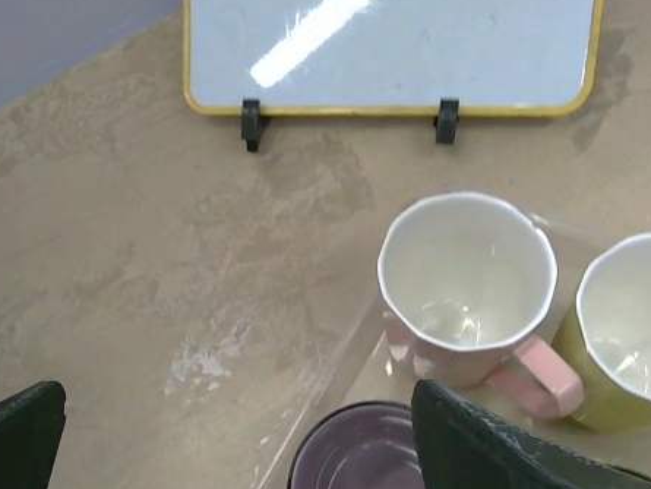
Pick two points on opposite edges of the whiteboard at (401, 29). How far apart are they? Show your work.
Actual size ≈ 29.7 cm
Edge pixels: (185, 29), (597, 29)
Apparent size = 597 − 185 = 412 px
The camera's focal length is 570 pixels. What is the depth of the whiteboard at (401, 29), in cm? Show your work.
Distance from the camera = focal length × actual size ÷ apparent size = 570 × 29.7 ÷ 412 = 41.1 cm
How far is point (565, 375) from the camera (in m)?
0.26
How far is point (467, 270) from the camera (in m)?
0.32
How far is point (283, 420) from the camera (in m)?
0.38
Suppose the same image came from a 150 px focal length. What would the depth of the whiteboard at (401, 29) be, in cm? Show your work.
Distance from the camera = focal length × actual size ÷ apparent size = 150 × 29.7 ÷ 412 = 10.8 cm
